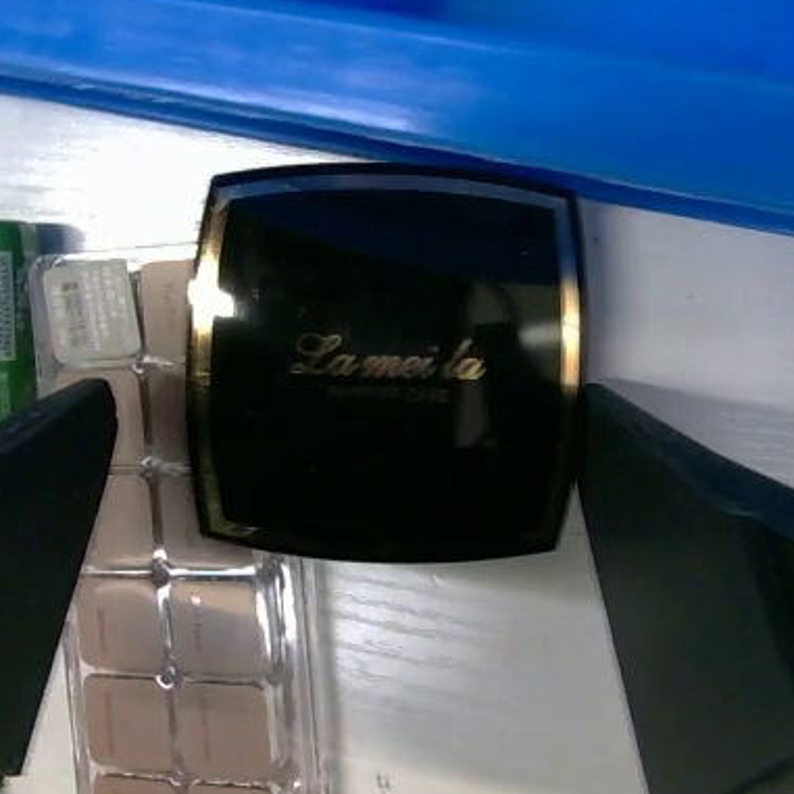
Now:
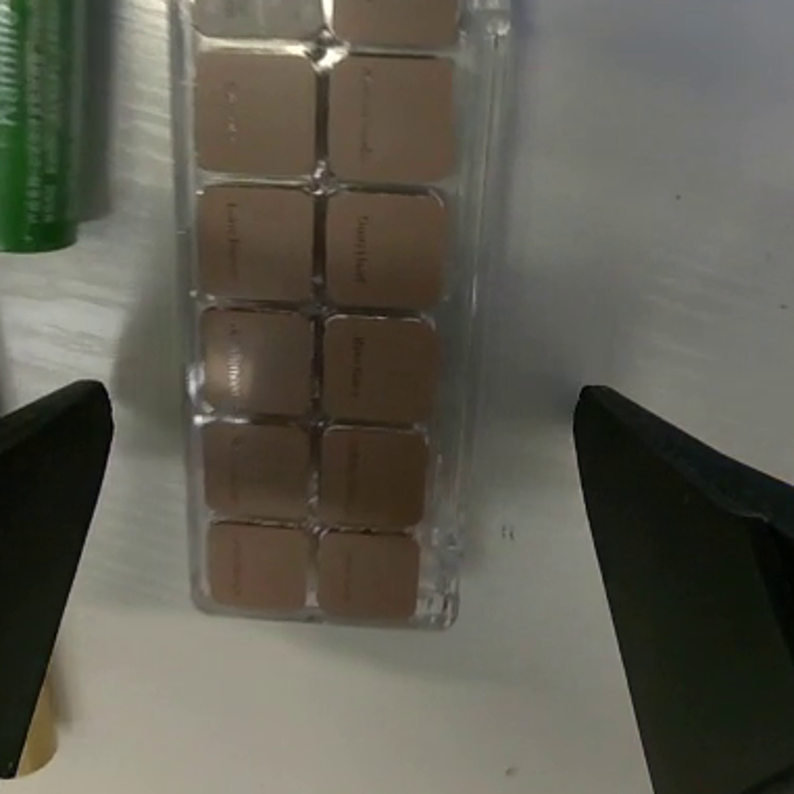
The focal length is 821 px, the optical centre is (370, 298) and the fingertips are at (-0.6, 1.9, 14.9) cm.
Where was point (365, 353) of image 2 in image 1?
[203, 612]
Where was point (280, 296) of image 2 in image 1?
[130, 560]
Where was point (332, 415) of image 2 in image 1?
[183, 669]
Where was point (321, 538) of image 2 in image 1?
[189, 789]
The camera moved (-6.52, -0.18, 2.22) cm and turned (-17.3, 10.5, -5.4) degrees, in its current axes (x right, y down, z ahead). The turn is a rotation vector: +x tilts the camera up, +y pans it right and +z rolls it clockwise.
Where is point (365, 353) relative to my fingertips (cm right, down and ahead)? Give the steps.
Match in image 1: (203, 612)
Lens distortion: small
Without the rotation = (203, 612) rotated by (17.3, -10.5, 5.4) degrees = (36, 336)
Shift in x = 36 − 365 = -329 px
Pixels from centre = 36 − 370 = -334 px
Depth = (focal length × move right − pixels from centre × move ahead) / shift = (821 × (-6.52) − (-334) × 2.22) / (-329) = (-5352.92 − (-741.48)) / (-329) = -4611.44 / (-329) = 14.0 cm
Right of the camera = (x − centre x) × depth / focal length = (365 − 370) × 14.0 / 821 = -0.1 cm
Down from the camera = (y − centre y) × depth / focal length = (353 − 298) × 14.0 / 821 = 0.9 cm
Offset = (right, down, depth) − fingertips = (-0.1, 0.9, 14.0) − (-0.6, 1.9, 14.9) = (0.5, -1.0, -0.9) cm
Between the fingers? maybe
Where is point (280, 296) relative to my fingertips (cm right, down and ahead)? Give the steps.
Match in image 1: (130, 560)
Lens distortion: small
Without the rotation = (130, 560) rotated by (17.3, -10.5, 5.4) degrees = (-43, 282)
Shift in x = -43 − 280 = -323 px
Pixels from centre = -43 − 370 = -413 px
Depth = (focal length × move right − pixels from centre × move ahead) / shift = (821 × (-6.52) − (-413) × 2.22) / (-323) = (-5352.92 − (-916.86)) / (-323) = -4436.06 / (-323) = 13.7 cm
Right of the camera = (x − centre x) × depth / focal length = (280 − 370) × 13.7 / 821 = -1.5 cm
Down from the camera = (y − centre y) × depth / focal length = (296 − 298) × 13.7 / 821 = 0.0 cm
Offset = (right, down, depth) − fingertips = (-1.5, 0.0, 13.7) − (-0.6, 1.9, 14.9) = (-0.9, -1.9, -1.2) cm
Between the fingers? no
